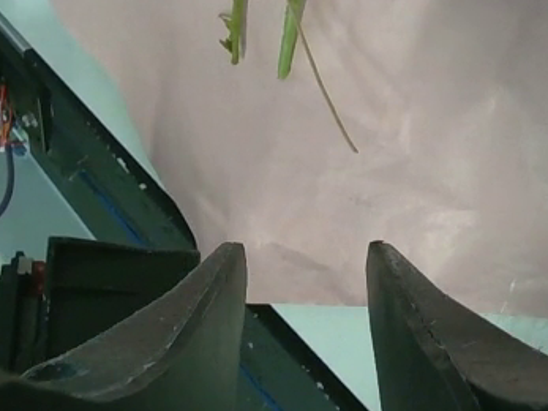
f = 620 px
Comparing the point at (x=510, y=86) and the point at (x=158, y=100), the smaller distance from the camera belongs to the point at (x=510, y=86).
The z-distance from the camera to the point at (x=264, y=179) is 12.3in.
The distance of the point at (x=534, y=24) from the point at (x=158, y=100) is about 9.5in.
